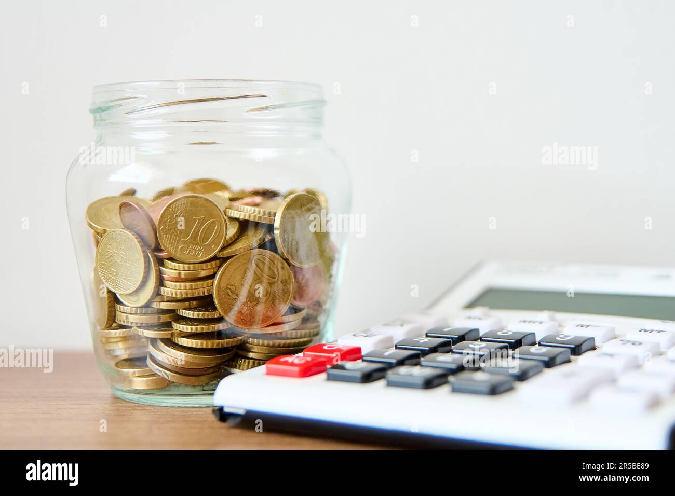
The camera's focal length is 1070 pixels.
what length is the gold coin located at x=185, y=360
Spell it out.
Two centimetres.
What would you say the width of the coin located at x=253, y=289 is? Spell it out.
Two centimetres.
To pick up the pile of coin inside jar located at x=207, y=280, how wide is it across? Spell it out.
Seven centimetres.
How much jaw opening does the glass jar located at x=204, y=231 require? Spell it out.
Eight centimetres.
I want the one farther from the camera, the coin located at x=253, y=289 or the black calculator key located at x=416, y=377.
The coin.
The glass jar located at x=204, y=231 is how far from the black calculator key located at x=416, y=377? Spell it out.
Eight centimetres.
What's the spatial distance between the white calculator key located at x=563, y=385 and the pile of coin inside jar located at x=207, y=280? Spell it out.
Ten centimetres.
